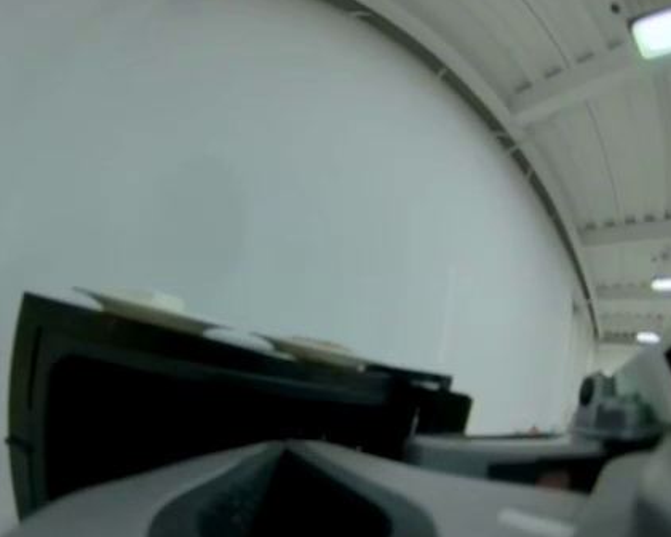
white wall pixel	x=246, y=155
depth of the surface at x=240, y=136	56.8 centimeters.
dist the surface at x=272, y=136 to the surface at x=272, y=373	64.6 centimeters.
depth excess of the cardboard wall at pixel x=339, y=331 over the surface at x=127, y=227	Not in frame.
